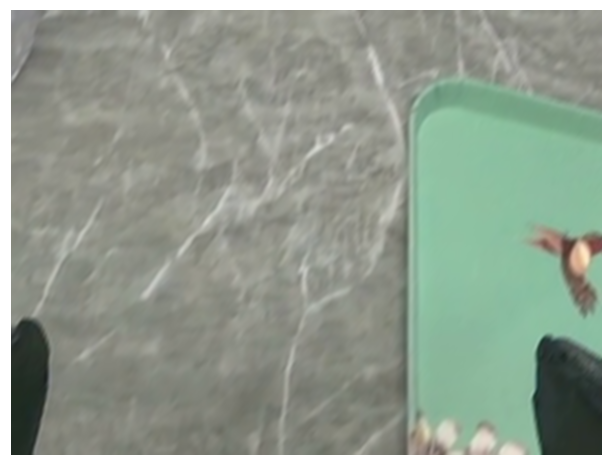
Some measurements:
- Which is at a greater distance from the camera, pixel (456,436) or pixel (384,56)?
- That's pixel (384,56).
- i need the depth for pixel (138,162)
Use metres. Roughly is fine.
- Roughly 0.46 m.
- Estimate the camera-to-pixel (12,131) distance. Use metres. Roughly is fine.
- It's about 0.44 m away.
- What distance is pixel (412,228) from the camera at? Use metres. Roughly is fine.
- Its depth is about 0.47 m.
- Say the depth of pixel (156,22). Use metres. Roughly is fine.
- Pixel (156,22) sits about 0.50 m away.
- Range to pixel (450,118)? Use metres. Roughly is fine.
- Approximately 0.53 m.
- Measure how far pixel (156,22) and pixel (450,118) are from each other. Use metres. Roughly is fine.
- About 0.19 m, straight-line.
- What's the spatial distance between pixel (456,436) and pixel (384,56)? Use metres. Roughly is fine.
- 0.24 m
